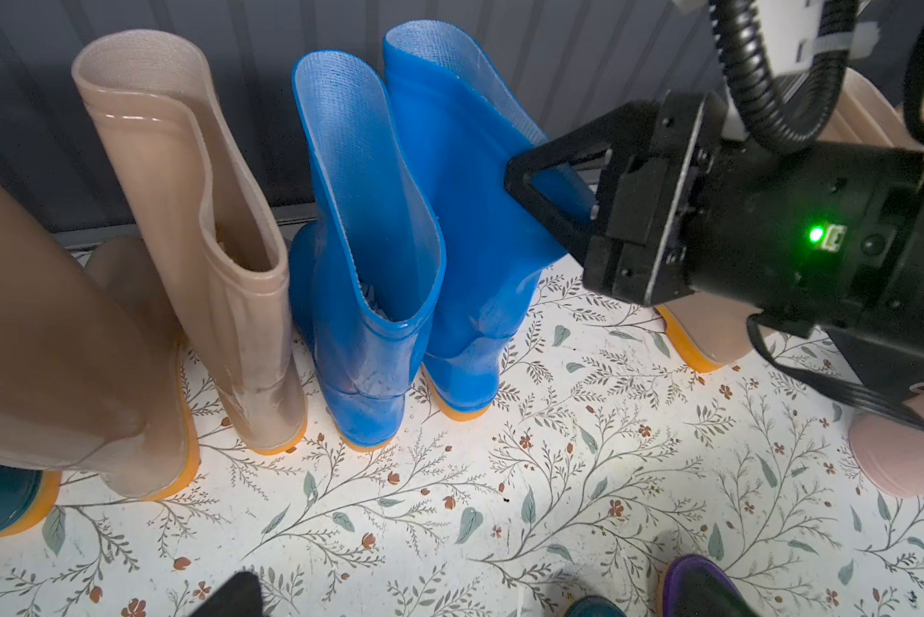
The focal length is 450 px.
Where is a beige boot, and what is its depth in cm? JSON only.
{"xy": [143, 78], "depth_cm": 21.7}
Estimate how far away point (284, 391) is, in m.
0.312
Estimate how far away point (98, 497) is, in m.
0.359
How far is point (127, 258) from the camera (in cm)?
40.4
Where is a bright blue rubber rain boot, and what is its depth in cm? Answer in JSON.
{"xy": [348, 298], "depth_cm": 20.1}
